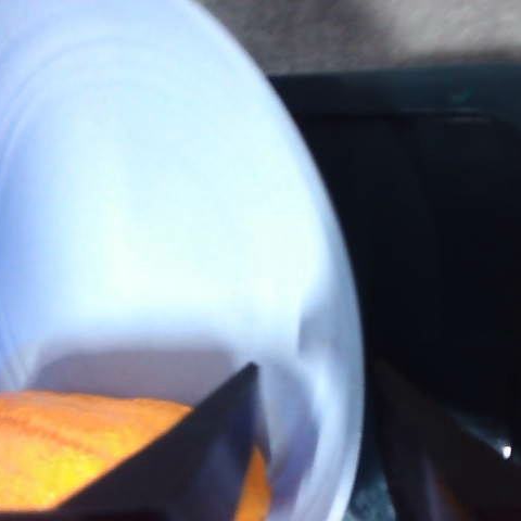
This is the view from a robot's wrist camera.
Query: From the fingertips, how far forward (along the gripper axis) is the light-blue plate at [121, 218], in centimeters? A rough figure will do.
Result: about 4 centimeters
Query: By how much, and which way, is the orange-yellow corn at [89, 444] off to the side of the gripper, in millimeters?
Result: 59 millimeters to the left
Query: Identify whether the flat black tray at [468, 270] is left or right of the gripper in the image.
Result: right
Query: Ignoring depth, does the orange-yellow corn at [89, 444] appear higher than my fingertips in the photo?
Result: no
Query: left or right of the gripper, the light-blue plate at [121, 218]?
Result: left
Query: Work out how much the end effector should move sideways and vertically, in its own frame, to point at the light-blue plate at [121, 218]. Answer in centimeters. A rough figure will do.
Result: 6 centimeters to the left, then 3 centimeters up
